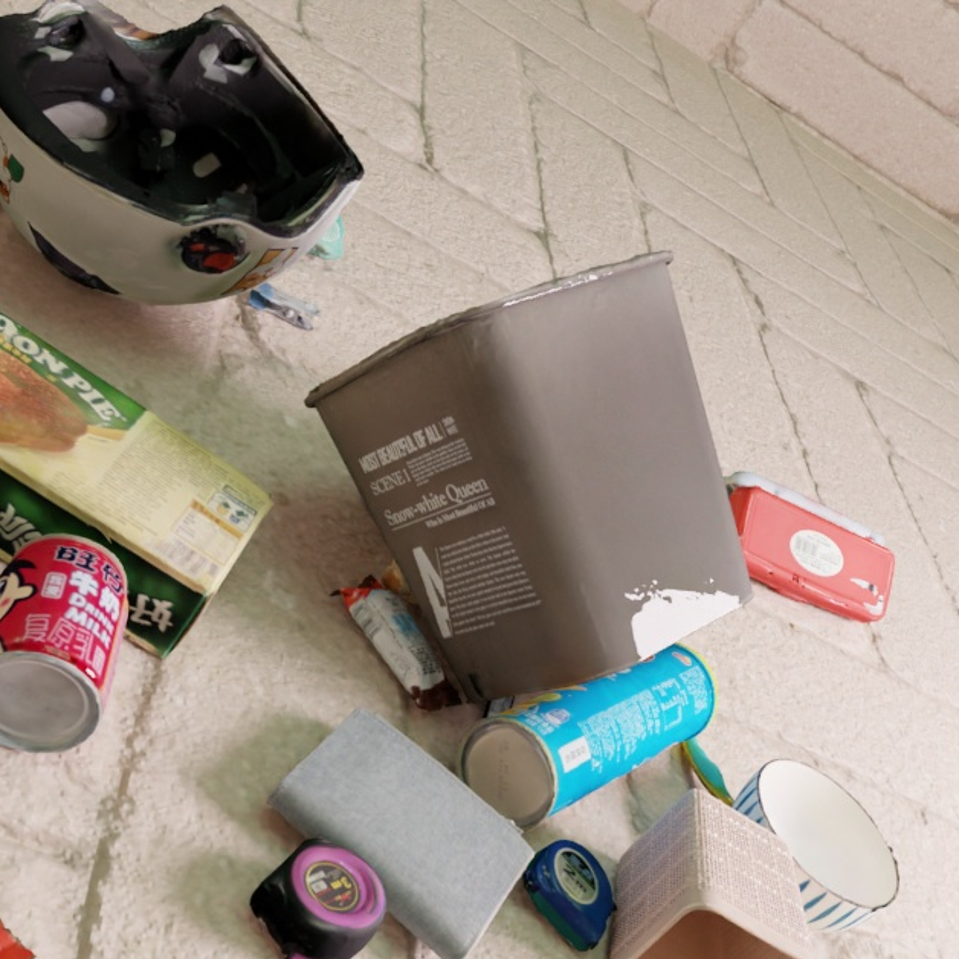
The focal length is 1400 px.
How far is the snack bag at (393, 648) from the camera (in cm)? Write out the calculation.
Opposite edges: (358, 583), (452, 706)
Real span across the view ≈ 9.6 cm
Span in the image = √((452 − 358)² + (706 − 583)²) = 155 px
Distance from the camera = focal length × real span / span in the image = 1400 × 9.6 / 155 = 86.7 cm
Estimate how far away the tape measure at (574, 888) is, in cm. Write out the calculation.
Opposite edges: (535, 853), (606, 932)
Real span across the view ≈ 6.0 cm
Span in the image = √((606 − 535)² + (932 − 853)²) = 106 px
Distance from the camera = focal length × real span / span in the image = 1400 × 6.0 / 106 = 79.2 cm
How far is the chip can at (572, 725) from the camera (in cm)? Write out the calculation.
Opposite edges: (472, 789), (705, 664)
Real span across the view ≈ 16.7 cm
Span in the image = √((705 − 472)² + (789 − 664)²) = 264 px
Distance from the camera = focal length × real span / span in the image = 1400 × 16.7 / 264 = 88.6 cm
